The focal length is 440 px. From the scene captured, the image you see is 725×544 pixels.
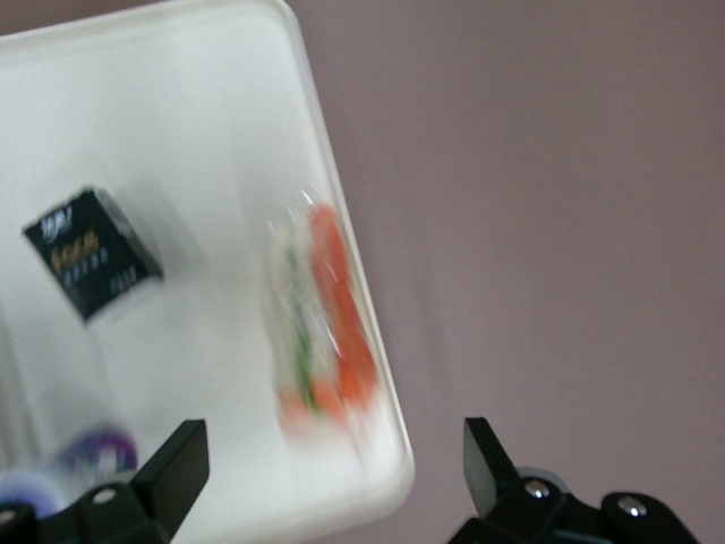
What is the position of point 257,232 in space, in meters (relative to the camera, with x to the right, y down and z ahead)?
(-0.079, -0.029, 0.314)

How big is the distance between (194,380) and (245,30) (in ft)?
0.842

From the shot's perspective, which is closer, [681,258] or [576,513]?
[576,513]

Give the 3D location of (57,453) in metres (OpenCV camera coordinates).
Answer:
(-0.210, 0.123, 0.293)

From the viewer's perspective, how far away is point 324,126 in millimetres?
321

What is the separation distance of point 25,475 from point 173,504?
0.562 ft

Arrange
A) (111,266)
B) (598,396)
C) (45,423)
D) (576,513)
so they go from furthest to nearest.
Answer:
(598,396)
(45,423)
(111,266)
(576,513)

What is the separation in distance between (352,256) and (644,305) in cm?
22.9

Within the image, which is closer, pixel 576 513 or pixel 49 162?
pixel 576 513

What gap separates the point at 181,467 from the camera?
0.118 m

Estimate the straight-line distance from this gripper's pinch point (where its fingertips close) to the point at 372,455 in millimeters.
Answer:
178

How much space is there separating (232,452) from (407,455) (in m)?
0.125

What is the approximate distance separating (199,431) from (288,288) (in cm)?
18.5

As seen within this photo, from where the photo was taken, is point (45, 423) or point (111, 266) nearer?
point (111, 266)

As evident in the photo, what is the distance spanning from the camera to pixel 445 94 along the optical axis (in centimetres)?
32.9

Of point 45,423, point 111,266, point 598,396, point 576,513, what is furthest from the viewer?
point 598,396

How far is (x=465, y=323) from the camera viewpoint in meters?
0.326

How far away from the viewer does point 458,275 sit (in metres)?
0.326

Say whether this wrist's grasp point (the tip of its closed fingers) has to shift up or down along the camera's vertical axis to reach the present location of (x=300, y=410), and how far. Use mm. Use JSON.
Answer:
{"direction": "down", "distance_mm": 45}

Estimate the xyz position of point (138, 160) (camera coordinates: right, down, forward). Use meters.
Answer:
(-0.163, -0.080, 0.309)

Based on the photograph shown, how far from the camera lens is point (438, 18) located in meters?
0.330

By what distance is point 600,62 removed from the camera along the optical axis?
33.9 centimetres

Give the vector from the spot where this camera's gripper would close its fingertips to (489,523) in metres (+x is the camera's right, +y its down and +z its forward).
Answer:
(0.032, -0.007, -0.075)

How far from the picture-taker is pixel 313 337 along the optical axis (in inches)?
11.27

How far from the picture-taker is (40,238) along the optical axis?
274 mm

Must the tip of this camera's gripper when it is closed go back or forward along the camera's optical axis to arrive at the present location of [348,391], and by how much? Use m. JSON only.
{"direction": "forward", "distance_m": 0.137}
